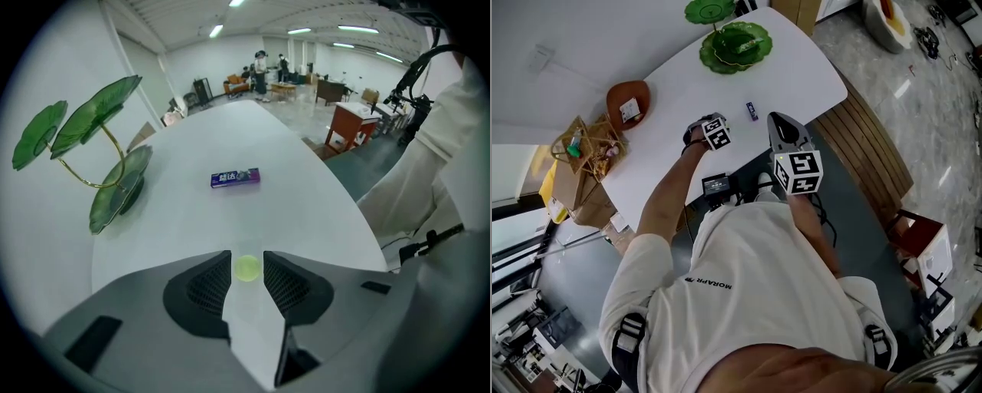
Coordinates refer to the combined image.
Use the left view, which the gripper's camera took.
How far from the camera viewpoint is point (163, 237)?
0.150 m

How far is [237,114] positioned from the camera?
12.72 inches

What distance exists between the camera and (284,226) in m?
0.136

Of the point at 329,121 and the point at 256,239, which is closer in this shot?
the point at 256,239

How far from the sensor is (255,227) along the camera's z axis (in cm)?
14.1

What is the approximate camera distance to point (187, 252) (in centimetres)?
13.4

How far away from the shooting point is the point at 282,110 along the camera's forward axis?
254.2 cm

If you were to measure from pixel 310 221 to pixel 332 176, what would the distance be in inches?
3.55

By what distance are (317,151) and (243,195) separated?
163.4cm

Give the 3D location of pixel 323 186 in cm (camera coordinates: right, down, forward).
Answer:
(11.6, -1.3, 15.5)

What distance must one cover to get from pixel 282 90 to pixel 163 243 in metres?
4.393

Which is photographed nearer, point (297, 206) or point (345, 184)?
point (297, 206)

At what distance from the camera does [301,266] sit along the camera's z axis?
68 millimetres

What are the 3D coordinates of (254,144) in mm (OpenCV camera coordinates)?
(15, -104, 227)

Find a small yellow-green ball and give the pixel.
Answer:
(246,268)

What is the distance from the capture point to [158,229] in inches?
6.20

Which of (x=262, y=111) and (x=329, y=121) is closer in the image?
(x=262, y=111)

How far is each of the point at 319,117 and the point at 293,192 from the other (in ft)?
10.495
